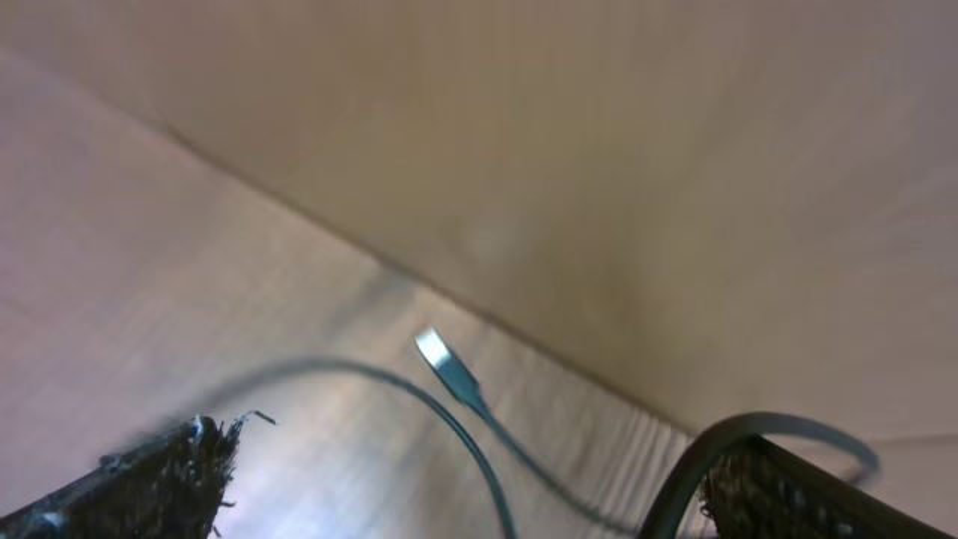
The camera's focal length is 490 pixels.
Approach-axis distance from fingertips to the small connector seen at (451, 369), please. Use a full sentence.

In the pointing direction, the distance still to close between the jaws and the small connector seen at (451, 369) is 13.6 cm.

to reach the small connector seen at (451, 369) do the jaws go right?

no

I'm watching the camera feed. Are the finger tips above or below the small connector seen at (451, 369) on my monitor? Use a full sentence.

The finger tips appear below the small connector seen at (451, 369) in the 2D image.

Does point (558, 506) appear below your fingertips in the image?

Yes.

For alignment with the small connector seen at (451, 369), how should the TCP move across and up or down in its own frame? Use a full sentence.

It's 1.3 cm left and 8.2 cm down in the gripper's frame.

